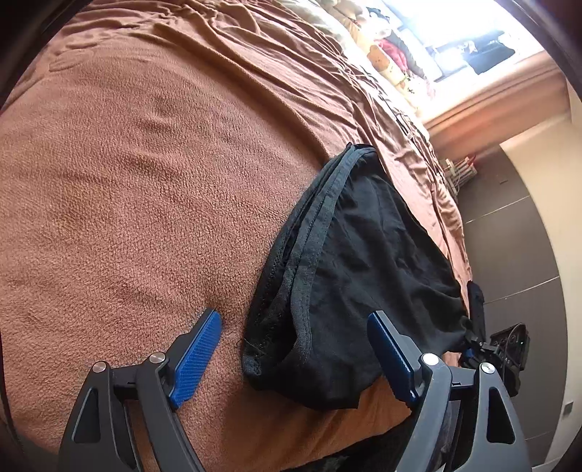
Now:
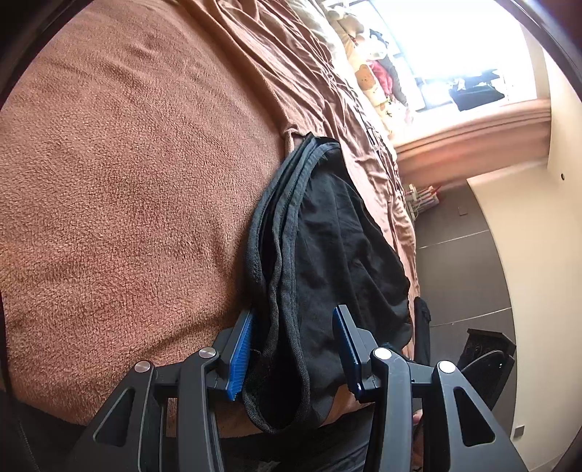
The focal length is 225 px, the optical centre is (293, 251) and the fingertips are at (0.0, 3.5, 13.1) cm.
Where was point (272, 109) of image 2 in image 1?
[310, 141]
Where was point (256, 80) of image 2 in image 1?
[286, 113]
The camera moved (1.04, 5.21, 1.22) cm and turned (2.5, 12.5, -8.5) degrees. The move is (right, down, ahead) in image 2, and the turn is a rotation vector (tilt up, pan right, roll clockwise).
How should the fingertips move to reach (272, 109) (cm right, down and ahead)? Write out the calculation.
In image 1: (310, 141)
Lens distortion: too large to triangulate
Depth ≈ 20.3 cm
Right of the camera ≈ -2.1 cm
Down from the camera ≈ -15.2 cm
Offset = (right, down, depth) - fingertips = (-2.1, -15.2, 20.3) - (0.0, 3.5, 13.1) = (-2.1, -18.7, 7.2) cm
Between the fingers? no
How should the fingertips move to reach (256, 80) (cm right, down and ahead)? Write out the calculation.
In image 1: (286, 113)
Lens distortion: too large to triangulate
Depth ≈ 18.8 cm
Right of the camera ≈ -3.9 cm
Down from the camera ≈ -18.5 cm
Offset = (right, down, depth) - fingertips = (-3.9, -18.5, 18.8) - (0.0, 3.5, 13.1) = (-3.9, -22.0, 5.7) cm
Between the fingers? no
